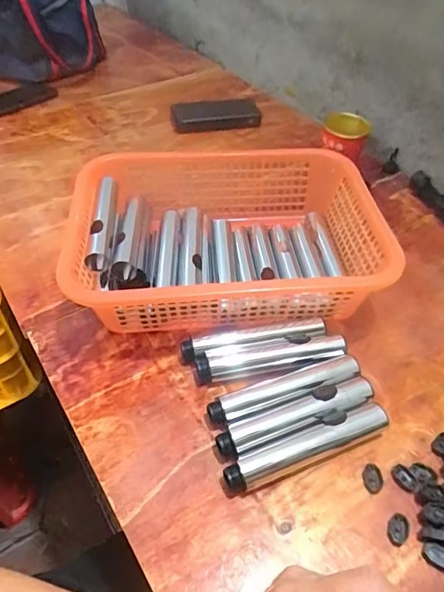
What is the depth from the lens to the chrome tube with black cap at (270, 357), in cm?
45.5
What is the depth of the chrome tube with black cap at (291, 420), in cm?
40.9
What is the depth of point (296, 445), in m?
0.379
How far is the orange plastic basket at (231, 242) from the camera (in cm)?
52.6
